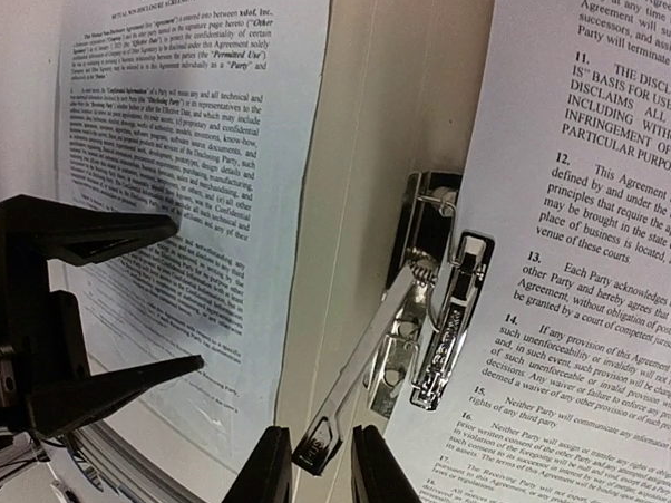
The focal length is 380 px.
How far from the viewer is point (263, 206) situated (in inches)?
5.93

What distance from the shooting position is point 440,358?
130mm

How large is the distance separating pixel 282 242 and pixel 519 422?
0.116m

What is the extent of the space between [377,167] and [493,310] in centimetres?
6.1

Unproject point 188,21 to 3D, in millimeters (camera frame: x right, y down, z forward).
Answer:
(-66, -105, 144)

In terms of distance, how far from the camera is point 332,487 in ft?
0.583

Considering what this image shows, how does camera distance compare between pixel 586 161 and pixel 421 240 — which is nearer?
pixel 586 161

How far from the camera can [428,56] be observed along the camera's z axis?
108 mm

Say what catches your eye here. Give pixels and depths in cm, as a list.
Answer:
- folder (400, 92): 11.5 cm
- metal clip (439, 302): 12.5 cm

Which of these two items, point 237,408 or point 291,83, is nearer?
point 291,83

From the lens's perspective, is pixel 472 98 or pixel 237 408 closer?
pixel 472 98

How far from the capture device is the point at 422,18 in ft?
0.343

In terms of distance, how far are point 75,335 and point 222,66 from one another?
157mm

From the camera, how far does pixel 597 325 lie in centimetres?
10.3

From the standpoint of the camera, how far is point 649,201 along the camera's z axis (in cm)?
8.8

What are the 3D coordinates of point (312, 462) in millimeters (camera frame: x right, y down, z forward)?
(-6, 57, 93)

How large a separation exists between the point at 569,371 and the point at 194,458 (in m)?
0.246

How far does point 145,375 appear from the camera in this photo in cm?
13.9
